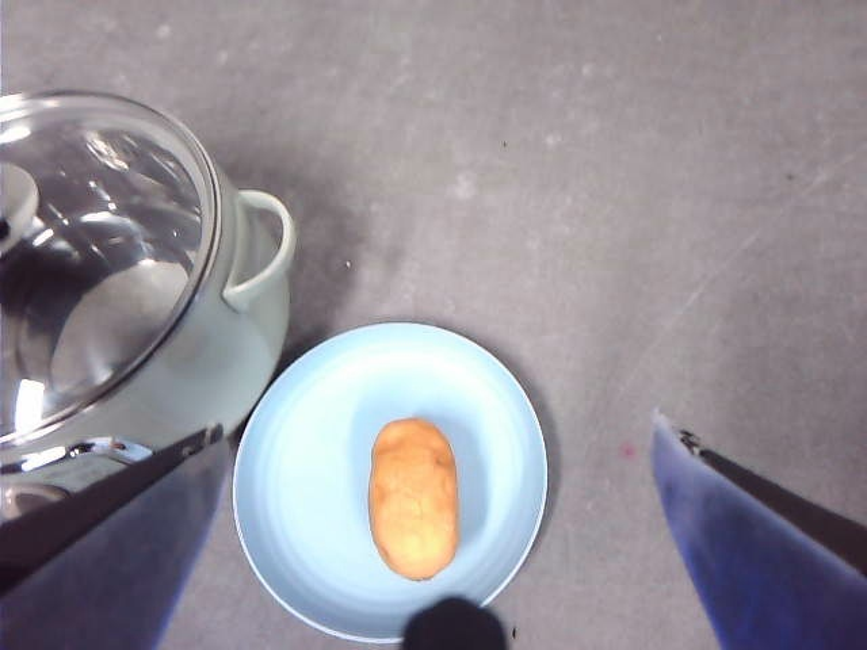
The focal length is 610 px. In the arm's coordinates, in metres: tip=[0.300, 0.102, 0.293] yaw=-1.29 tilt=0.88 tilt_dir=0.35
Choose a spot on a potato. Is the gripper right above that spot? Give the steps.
Potato: pixel (413, 497)
Spot straight below the gripper: (471, 581)
Offset right in the image ≈ -0.032 m
Offset up in the image ≈ 0.038 m
Image right, in the arm's axes = (cos(yaw), sin(yaw)) = (cos(-1.29), sin(-1.29)) = (0.277, -0.961)
Image up, in the arm's axes = (-sin(yaw), cos(yaw)) = (0.961, 0.277)
Move = offset right * image right + offset up * image up = -0.032 * (0.277, -0.961) + 0.038 * (0.961, 0.277) = (0.028, 0.041) m
New position = tip + move = (0.300, 0.102) + (0.028, 0.041) = (0.328, 0.143) m
Distance to move = sqrt(0.028^2 + 0.041^2) = 0.050 m
Lined up (within 0.02 m)? 0.050 >= 0.02, so no
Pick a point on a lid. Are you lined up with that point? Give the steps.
Lid: pixel (95, 244)
Spot straight below the gripper: (471, 581)
Offset right in the image ≈ -0.277 m
Offset up in the image ≈ 0.228 m
Image right, in the arm's axes = (cos(yaw), sin(yaw)) = (cos(-1.29), sin(-1.29)) = (0.277, -0.961)
Image up, in the arm's axes = (-sin(yaw), cos(yaw)) = (0.961, 0.277)
Move = offset right * image right + offset up * image up = -0.277 * (0.277, -0.961) + 0.228 * (0.961, 0.277) = (0.142, 0.329) m
New position = tip + move = (0.300, 0.102) + (0.142, 0.329) = (0.442, 0.431) m
Distance to move = sqrt(0.142^2 + 0.329^2) = 0.358 m
Lined up (within 0.02 m)? 0.358 >= 0.02, so no
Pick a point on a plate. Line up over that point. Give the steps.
Plate: pixel (313, 462)
Spot straight below the gripper: (471, 581)
Offset right in the image ≈ -0.107 m
Offset up in the image ≈ 0.074 m
Image right, in the arm's axes = (cos(yaw), sin(yaw)) = (cos(-1.29), sin(-1.29)) = (0.277, -0.961)
Image up, in the arm's axes = (-sin(yaw), cos(yaw)) = (0.961, 0.277)
Move = offset right * image right + offset up * image up = -0.107 * (0.277, -0.961) + 0.074 * (0.961, 0.277) = (0.041, 0.123) m
New position = tip + move = (0.300, 0.102) + (0.041, 0.123) = (0.341, 0.225) m
Distance to move = sqrt(0.041^2 + 0.123^2) = 0.130 m
Already lined up (within 0.02 m)? 0.130 >= 0.02, so no
